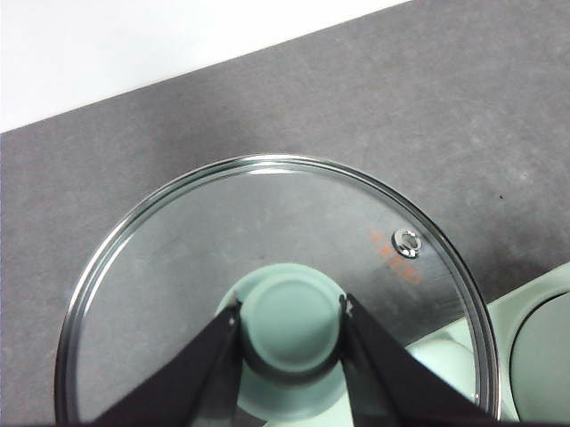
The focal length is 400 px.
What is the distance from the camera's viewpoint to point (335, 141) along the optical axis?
44.7cm

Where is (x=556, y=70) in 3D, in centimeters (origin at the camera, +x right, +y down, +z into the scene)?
(32.8, -17.8, 50.3)

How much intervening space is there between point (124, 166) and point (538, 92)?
0.484m

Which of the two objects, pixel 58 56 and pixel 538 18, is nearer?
pixel 58 56

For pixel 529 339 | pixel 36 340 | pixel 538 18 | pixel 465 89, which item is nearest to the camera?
pixel 529 339

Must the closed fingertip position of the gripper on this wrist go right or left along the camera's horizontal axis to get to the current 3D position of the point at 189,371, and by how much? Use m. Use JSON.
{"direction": "left", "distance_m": 0.022}

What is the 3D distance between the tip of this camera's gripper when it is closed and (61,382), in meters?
0.085

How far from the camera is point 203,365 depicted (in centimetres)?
8.4

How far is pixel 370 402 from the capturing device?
0.088m

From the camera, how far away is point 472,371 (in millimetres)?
267

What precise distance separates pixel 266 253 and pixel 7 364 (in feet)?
0.781

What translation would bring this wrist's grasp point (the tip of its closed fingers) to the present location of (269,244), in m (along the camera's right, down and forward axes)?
(-0.022, 0.000, 0.266)

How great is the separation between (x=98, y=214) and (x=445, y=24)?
1.574 ft

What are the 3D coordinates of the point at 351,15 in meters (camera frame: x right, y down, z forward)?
(0.077, -0.255, 0.522)

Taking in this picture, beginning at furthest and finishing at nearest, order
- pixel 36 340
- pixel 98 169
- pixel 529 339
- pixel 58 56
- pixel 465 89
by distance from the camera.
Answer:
pixel 465 89 > pixel 98 169 > pixel 58 56 > pixel 36 340 > pixel 529 339

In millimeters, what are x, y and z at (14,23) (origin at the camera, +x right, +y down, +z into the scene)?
(-231, -159, 335)

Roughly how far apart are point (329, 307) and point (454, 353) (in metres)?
0.207

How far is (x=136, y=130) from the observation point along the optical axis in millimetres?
441

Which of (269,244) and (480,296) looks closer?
(480,296)

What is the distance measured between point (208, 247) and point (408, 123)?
10.35 inches

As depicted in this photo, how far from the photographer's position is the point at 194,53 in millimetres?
456

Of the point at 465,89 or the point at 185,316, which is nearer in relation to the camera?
the point at 185,316

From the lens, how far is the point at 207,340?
94 millimetres

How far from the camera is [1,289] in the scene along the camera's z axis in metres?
0.366

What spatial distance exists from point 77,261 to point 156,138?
0.150 meters

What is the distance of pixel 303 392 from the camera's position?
111 mm

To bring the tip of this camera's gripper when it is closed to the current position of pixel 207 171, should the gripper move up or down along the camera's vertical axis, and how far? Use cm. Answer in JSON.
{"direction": "up", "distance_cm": 4.8}
